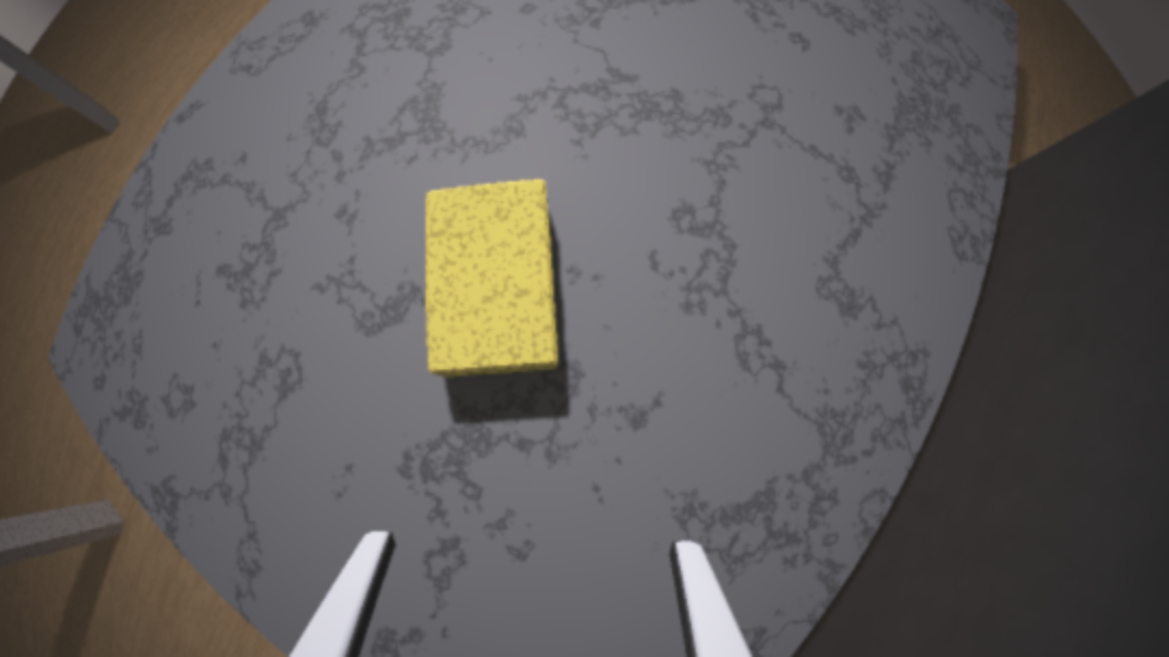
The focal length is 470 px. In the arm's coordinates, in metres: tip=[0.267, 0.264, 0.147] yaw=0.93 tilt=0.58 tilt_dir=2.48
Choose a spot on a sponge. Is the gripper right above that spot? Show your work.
Sponge: pixel (489, 279)
Where the gripper would land: (547, 470)
Gap right in the image ≈ -0.031 m
Gap up in the image ≈ 0.099 m
Image right, in the arm's axes = (cos(yaw), sin(yaw)) = (cos(0.93), sin(0.93)) = (0.598, 0.802)
Image up, in the arm's axes = (-sin(yaw), cos(yaw)) = (-0.802, 0.598)
Move = gap right * image right + gap up * image up = -0.031 * (0.598, 0.802) + 0.099 * (-0.802, 0.598) = (-0.098, 0.034) m
Target = tip + move = (0.267, 0.264) + (-0.098, 0.034) = (0.169, 0.298) m
Length of the move = sqrt((-0.098)^2 + 0.034^2) = 0.104 m
Lined up (within 0.02 m)? 0.104 >= 0.02, so no
